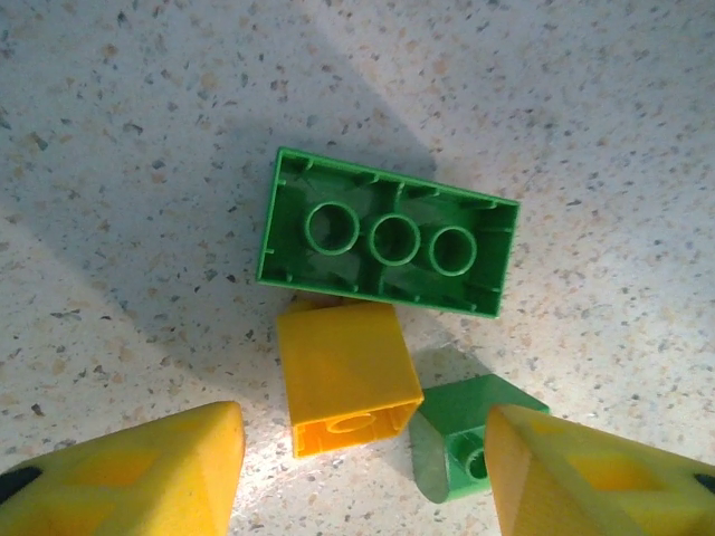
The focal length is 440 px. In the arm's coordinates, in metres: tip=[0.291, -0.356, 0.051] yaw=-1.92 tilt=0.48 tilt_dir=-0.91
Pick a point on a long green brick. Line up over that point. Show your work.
Long green brick: at (387, 247)
Where the gripper would land: (353, 410)
Offset right in the picture ≈ 0.013 m
Offset up in the picture ≈ 0.038 m
Picture right, in the arm's axes = (cos(yaw), sin(yaw)) = (cos(-1.92), sin(-1.92)) = (-0.342, -0.940)
Picture up, in the arm's axes = (-sin(yaw), cos(yaw)) = (0.940, -0.342)
Move = offset right × picture right + offset up × picture up = 0.013 × (-0.342, -0.940) + 0.038 × (0.940, -0.342) = (0.031, -0.025) m
Goal = tip + move = (0.291, -0.356) + (0.031, -0.025) = (0.322, -0.381) m
Length of the move = √(0.031² + (-0.025)²) = 0.040 m
Lined up before the move (within 0.02 m)? 0.040 ≥ 0.02, so no
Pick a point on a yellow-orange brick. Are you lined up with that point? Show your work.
Yellow-orange brick: at (343, 375)
Where the gripper would land: (353, 410)
Offset right in the picture ≈ -0.001 m
Offset up in the picture ≈ 0.007 m
Picture right, in the arm's axes = (cos(yaw), sin(yaw)) = (cos(-1.92), sin(-1.92)) = (-0.342, -0.940)
Picture up, in the arm's axes = (-sin(yaw), cos(yaw)) = (0.940, -0.342)
Move = offset right × picture right + offset up × picture up = -0.001 × (-0.342, -0.940) + 0.007 × (0.940, -0.342) = (0.007, -0.001) m
Goal = tip + move = (0.291, -0.356) + (0.007, -0.001) = (0.298, -0.357) m
Length of the move = √(0.007² + (-0.001)²) = 0.007 m
Lined up (within 0.02 m)? 0.007 < 0.02, so yes
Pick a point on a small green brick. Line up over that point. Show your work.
Small green brick: at (464, 440)
Where the gripper would land: (353, 410)
Offset right in the picture ≈ 0.029 m
Offset up in the picture ≈ -0.012 m
Picture right, in the arm's axes = (cos(yaw), sin(yaw)) = (cos(-1.92), sin(-1.92)) = (-0.342, -0.940)
Picture up, in the arm's axes = (-sin(yaw), cos(yaw)) = (0.940, -0.342)
Move = offset right × picture right + offset up × picture up = 0.029 × (-0.342, -0.940) + (-0.012) × (0.940, -0.342) = (-0.021, -0.023) m
Goal = tip + move = (0.291, -0.356) + (-0.021, -0.023) = (0.270, -0.379) m
Length of the move = √((-0.021)² + (-0.023)²) = 0.031 m
Lined up before the move (within 0.02 m)? 0.031 ≥ 0.02, so no
